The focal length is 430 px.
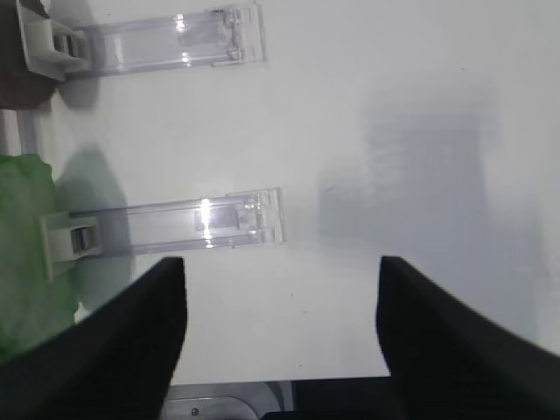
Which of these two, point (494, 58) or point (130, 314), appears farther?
point (494, 58)

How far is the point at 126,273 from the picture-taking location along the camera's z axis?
30.3cm

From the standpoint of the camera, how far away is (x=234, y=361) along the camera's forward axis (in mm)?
302

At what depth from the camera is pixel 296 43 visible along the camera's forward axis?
0.29 metres

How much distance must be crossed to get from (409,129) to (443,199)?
5.2 cm

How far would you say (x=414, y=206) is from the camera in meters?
0.29

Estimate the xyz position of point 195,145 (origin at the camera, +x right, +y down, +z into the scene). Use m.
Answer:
(-0.060, -0.035, 0.296)

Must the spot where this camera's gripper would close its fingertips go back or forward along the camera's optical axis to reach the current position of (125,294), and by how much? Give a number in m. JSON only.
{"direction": "back", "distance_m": 0.028}

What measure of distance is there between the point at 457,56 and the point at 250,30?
13.8cm

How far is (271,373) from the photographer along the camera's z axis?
0.30 m

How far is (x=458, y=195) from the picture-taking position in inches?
11.36

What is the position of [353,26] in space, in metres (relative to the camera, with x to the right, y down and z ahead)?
(0.048, -0.113, 0.286)

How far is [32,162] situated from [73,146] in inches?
1.79

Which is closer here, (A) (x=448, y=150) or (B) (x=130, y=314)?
(B) (x=130, y=314)

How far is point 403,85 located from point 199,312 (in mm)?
210

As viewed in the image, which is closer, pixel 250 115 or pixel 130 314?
pixel 130 314

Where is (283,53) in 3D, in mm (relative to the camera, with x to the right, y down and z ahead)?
(1, -97, 289)

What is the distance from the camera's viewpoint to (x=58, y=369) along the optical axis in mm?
66

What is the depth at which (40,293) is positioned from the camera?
0.814 ft

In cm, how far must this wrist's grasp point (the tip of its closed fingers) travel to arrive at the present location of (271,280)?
17.9

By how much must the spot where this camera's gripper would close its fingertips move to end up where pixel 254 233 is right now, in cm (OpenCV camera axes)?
(-1.9, 0.0, 17.5)

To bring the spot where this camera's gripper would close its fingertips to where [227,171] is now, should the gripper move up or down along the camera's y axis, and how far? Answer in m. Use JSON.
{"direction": "up", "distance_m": 0.043}

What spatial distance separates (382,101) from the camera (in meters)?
0.29

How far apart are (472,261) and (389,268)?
0.691 feet

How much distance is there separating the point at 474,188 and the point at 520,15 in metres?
0.12
